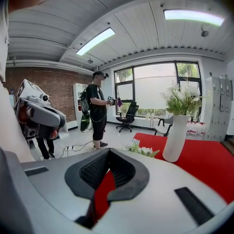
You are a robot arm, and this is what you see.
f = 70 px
camera range to the point at (83, 59):
2.09 m
the point at (53, 101) camera depth:
1.91 m
the point at (83, 137) observed depth:
2.08 m
measured depth of the point at (151, 129):
2.51 m
